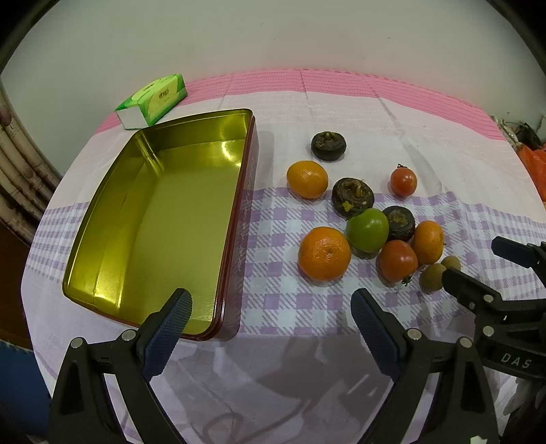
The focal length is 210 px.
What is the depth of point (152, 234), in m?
0.200
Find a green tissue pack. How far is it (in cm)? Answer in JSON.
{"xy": [158, 97], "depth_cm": 30.6}
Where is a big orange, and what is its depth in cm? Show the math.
Pixel: (325, 250)
Opposite edges: (316, 280), (333, 228)
Apparent span = √((333 − 316)² + (280 − 228)²) = 55 px
Actual span ≈ 4.0 cm
Distance = focal length × actual span / apparent span = 210 × 4.0 / 55 = 15.3 cm
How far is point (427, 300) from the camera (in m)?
0.143
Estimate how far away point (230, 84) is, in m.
0.378
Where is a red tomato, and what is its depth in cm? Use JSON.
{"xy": [402, 178], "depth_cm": 18.2}
